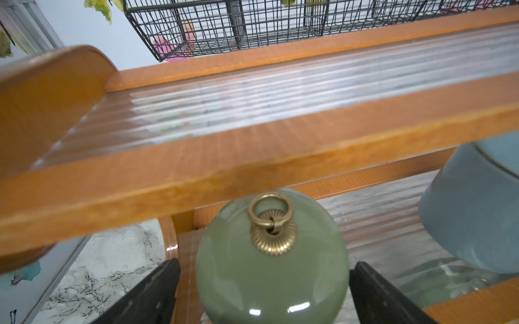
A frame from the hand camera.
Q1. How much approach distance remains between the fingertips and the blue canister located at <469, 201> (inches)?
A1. 1.6 inches.

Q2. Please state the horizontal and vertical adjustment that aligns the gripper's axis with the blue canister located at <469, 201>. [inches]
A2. Right: 5.8 inches / up: 0.3 inches.

